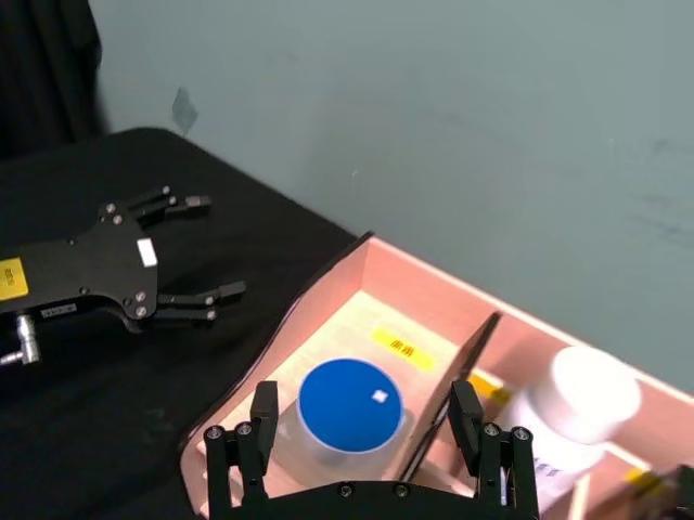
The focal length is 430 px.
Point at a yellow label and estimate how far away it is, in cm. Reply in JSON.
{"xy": [403, 349], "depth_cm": 31.4}
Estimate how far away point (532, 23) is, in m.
0.338
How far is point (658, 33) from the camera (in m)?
0.296
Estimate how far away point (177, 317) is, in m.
0.274
